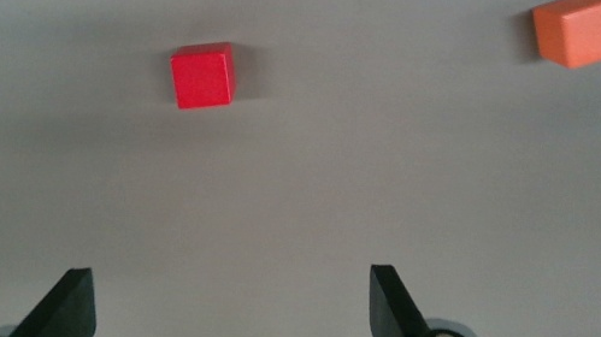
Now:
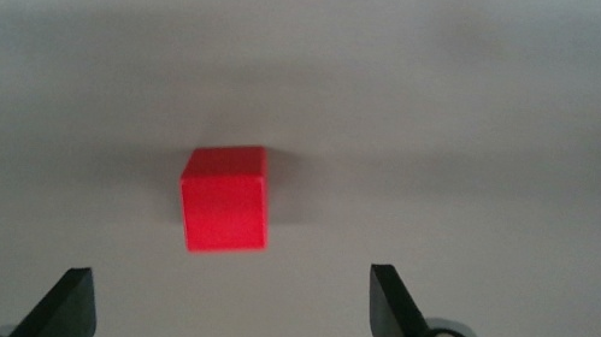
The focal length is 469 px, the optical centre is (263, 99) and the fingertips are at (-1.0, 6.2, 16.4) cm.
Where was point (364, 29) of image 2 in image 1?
out of view
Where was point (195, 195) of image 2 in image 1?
[181, 68]
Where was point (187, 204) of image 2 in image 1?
[176, 74]
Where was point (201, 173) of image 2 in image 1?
[184, 54]
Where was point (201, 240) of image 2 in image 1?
[187, 100]
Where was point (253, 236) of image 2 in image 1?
[222, 95]
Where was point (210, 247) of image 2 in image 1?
[194, 105]
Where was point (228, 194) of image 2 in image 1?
[203, 66]
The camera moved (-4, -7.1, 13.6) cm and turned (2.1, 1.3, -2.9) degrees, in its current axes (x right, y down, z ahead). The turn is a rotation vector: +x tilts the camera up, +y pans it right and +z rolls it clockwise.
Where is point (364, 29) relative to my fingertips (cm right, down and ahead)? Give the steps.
Same point in image 1: out of view, so can't triangulate
Estimated depth ≈ 28.9 cm
Right of the camera = (x - centre x) × depth / focal length = (364 - 263) × 28.9 / 469 = 6.2 cm
Down from the camera = (y - centre y) × depth / focal length = (29 - 99) × 28.9 / 469 = -4.3 cm
From the fingertips = (right, down, depth) - fingertips = (6.2, -4.3, 28.9) - (-1.0, 6.2, 16.4) = (7.2, -10.5, 12.5) cm
Is that point where the fingertips would close? no
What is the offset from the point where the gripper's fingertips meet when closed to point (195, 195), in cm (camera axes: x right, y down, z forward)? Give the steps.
Same point in image 1: (181, 68)
Lens distortion: small
With the camera's turn undone = (181, 68) rotated by (-2.1, -1.3, 2.9) degrees = (171, 81)
Disparity in y = 81 - 195 = -114 px
Pixels from centre = 81 - 99 = -18 px
Depth = (focal length × move down - pixels from centre × move ahead) / disparity = (469 × (-7.1) - (-18) × 13.6) / (-114) = (-3329.9 - (-244.8)) / (-114) = -3085.1 / (-114) = 27.1 cm
Right of the camera = (x - centre x) × depth / focal length = (195 - 263) × 27.1 / 469 = -3.9 cm
Down from the camera = (y - centre y) × depth / focal length = (195 - 99) × 27.1 / 469 = 5.5 cm
From the fingertips = (right, down, depth) - fingertips = (-3.9, 5.5, 27.1) - (-1.0, 6.2, 16.4) = (-2.9, -0.7, 10.7) cm
Is that point where the fingertips would close? no
